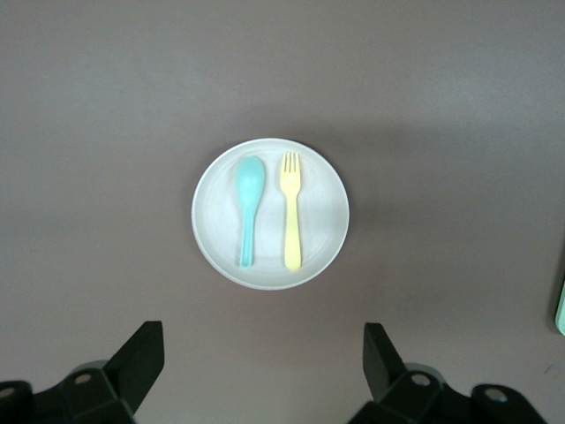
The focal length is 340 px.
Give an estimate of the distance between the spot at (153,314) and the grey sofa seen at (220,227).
I can't answer that: there isn't a grey sofa in the photo.
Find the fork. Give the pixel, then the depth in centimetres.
(290,209), 44.6 cm
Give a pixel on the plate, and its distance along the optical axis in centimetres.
(320,208), 45.4 cm
